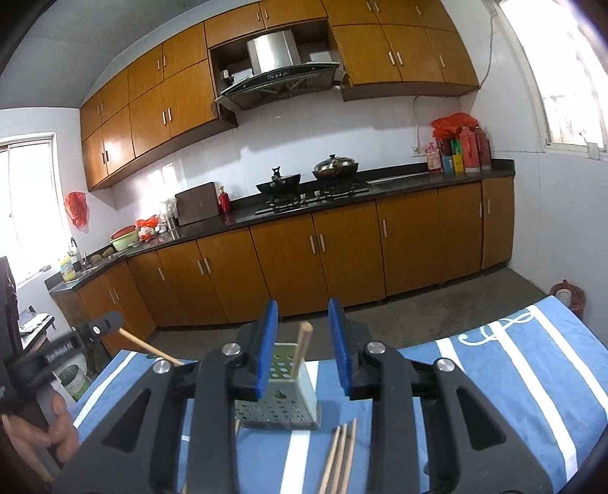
The nearer to the camera, of the point at column 433, row 392 and the point at column 267, row 272, is the point at column 433, row 392.
The estimated depth of the point at column 393, row 329 from the camera is 1.26 m.
Given the point at column 347, row 72 and the point at column 180, row 266, the farther one from the lens is the point at column 180, row 266.
Measured from the camera, the point at column 241, row 57 is 1.42 m away.
Along the camera's viewing axis, the point at column 131, row 314 is 1.42 m out.
